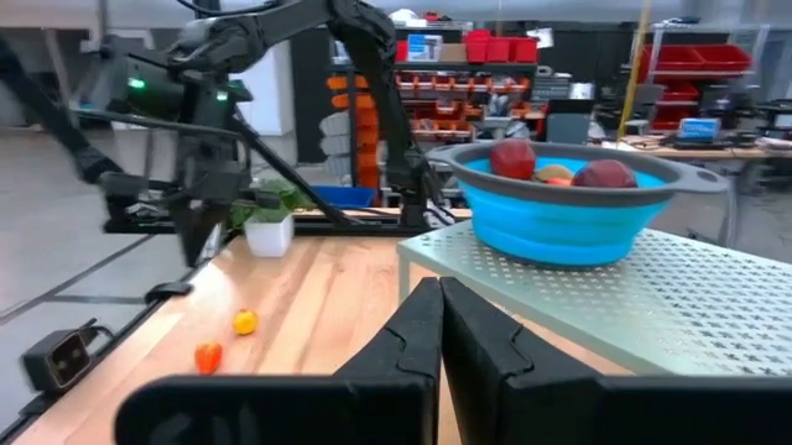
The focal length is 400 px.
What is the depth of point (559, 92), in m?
4.578
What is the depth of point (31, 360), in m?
0.383
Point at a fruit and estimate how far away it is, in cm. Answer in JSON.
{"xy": [512, 156], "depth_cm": 40.3}
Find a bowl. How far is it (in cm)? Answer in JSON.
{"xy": [557, 226], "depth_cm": 29.8}
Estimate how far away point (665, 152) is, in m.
2.286
